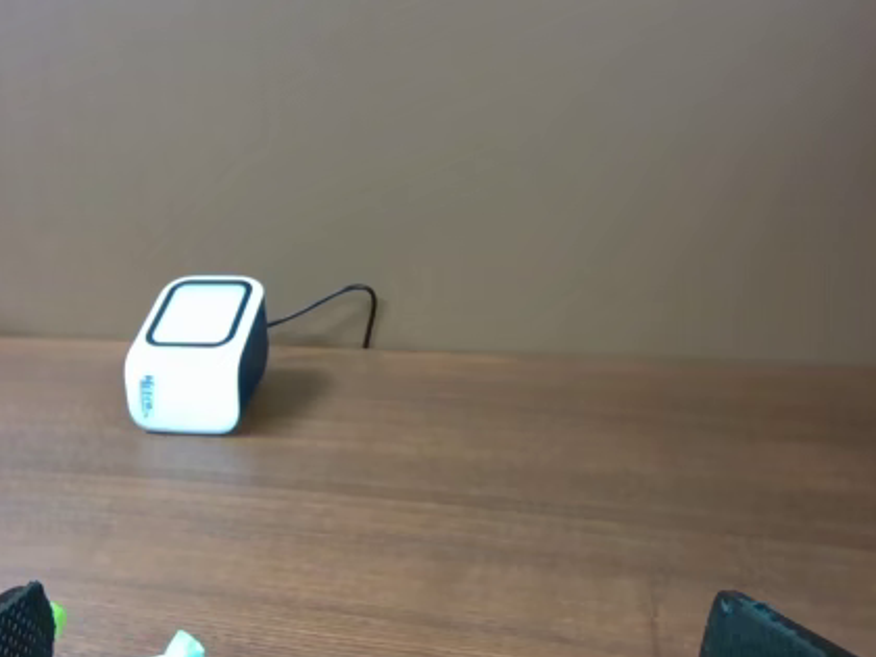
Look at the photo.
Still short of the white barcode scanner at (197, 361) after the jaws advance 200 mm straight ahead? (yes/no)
Yes
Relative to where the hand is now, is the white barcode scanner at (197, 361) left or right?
Left
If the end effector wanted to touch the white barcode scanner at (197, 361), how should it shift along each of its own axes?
Left: 134 mm, then down: 126 mm, then forward: 378 mm
